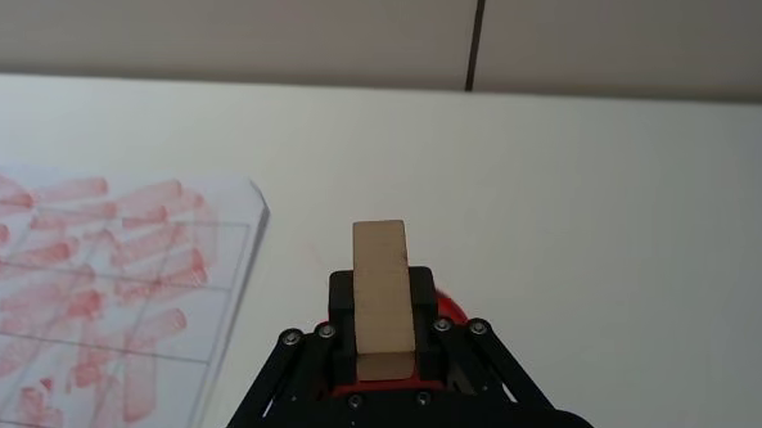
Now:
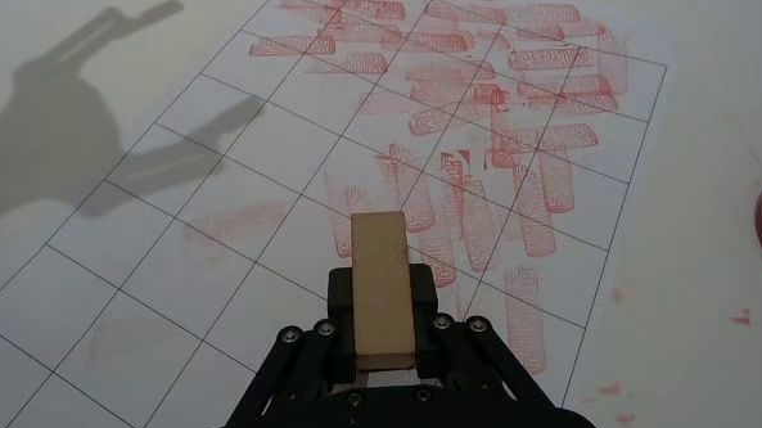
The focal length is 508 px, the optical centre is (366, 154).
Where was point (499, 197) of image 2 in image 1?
[76, 422]
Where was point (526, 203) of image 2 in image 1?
[105, 420]
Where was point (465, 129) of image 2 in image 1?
[53, 351]
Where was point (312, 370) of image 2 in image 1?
on the gripper
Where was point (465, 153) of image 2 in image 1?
[48, 381]
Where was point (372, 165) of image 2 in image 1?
out of view
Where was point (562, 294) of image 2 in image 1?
out of view
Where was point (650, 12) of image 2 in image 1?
[249, 168]
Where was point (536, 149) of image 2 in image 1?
[124, 352]
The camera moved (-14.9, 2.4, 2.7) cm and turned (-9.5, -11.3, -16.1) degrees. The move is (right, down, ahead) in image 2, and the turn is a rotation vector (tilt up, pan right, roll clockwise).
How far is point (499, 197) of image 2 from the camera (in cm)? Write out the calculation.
Match in image 1: (76, 422)
Lens distortion: small
Corrected for the turn = (76, 422) rotated by (9.5, 11.3, 16.1) degrees = (166, 241)
Shift in x = 166 - 499 = -333 px
Pixels from centre = 166 - 366 = -200 px
Depth = (focal length * move right - pixels from centre * move ahead) / shift = (508 * (-14.9) - (-200) * 2.7) / (-333) = (-7569.2 - (-540)) / (-333) = -7029.2 / (-333) = 21.1 cm
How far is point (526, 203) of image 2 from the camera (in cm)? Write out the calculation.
Match in image 1: (105, 420)
Lens distortion: small
Corrected for the turn = (105, 420) rotated by (9.5, 11.3, 16.1) degrees = (188, 248)
Shift in x = 188 - 526 = -338 px
Pixels from centre = 188 - 366 = -178 px
Depth = (focal length * move right - pixels from centre * move ahead) / shift = (508 * (-14.9) - (-178) * 2.7) / (-338) = (-7569.2 - (-480.6)) / (-338) = -7088.6 / (-338) = 21.0 cm
